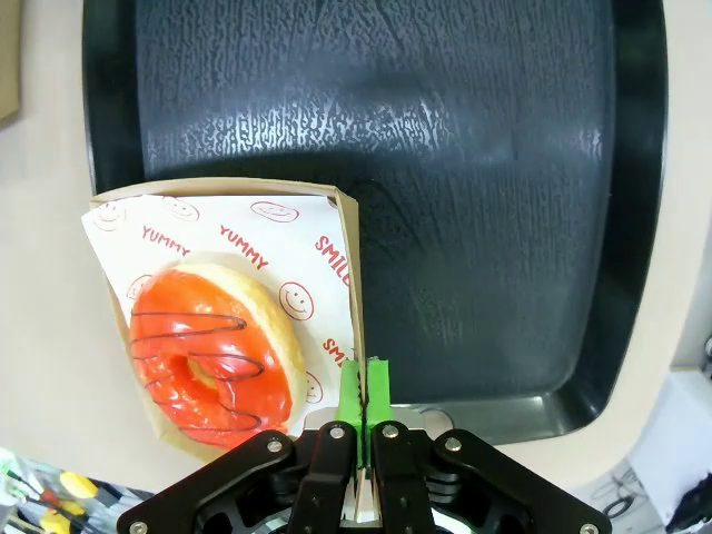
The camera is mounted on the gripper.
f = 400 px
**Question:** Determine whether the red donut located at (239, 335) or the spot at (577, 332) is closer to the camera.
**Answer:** Depth-wise, of the red donut located at (239, 335) and the spot at (577, 332), the nearer is the red donut located at (239, 335).

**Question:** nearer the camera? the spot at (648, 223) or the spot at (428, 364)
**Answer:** Of the spot at (428, 364) and the spot at (648, 223), the one nearer the lens is the spot at (648, 223).

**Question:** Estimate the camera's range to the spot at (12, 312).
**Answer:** The picture puts the spot at (12, 312) at a depth of 232 millimetres.

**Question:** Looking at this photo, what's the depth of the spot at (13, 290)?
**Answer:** The spot at (13, 290) is at a depth of 225 millimetres.

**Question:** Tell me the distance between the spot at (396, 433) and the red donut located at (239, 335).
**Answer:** The spot at (396, 433) and the red donut located at (239, 335) sit about 78 millimetres from each other.

